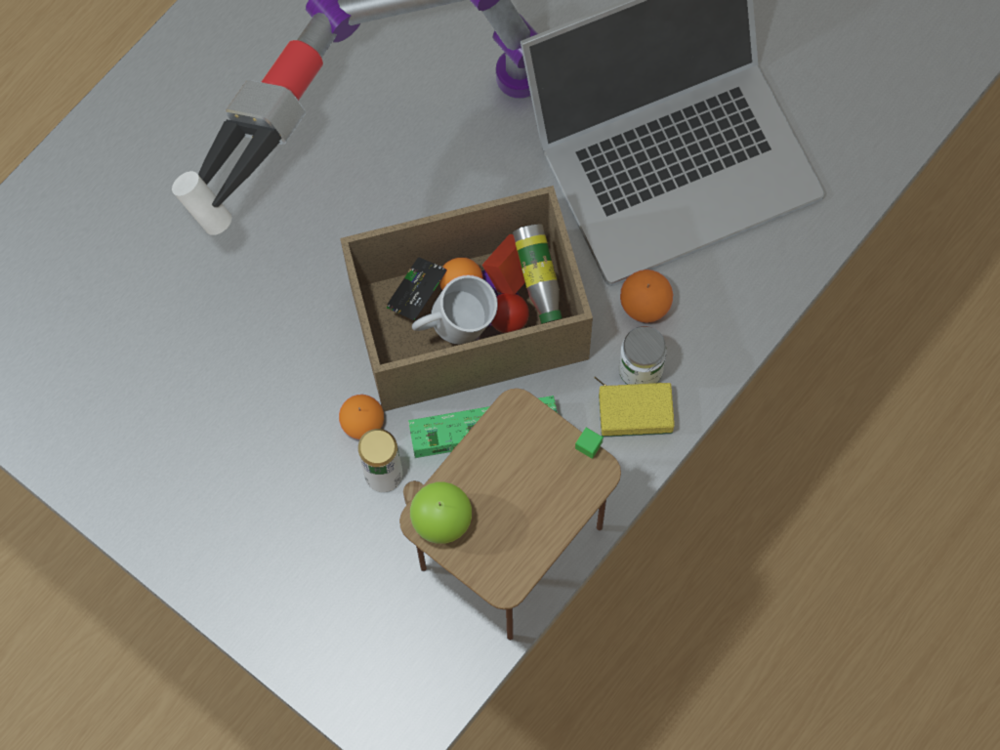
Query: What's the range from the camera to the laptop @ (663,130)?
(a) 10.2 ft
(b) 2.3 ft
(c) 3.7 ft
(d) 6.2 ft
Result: (a)
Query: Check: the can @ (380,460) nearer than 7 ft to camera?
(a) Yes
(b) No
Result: (b)
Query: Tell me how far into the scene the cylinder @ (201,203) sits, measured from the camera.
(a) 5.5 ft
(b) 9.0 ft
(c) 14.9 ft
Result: (b)
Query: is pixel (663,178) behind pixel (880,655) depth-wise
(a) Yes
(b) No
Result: (b)
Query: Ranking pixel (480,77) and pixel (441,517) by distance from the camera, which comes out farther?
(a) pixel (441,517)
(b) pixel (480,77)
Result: (b)
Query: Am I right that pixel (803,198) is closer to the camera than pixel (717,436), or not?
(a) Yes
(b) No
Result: (a)
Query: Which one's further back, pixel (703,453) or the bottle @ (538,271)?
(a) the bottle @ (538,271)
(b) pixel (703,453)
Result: (b)
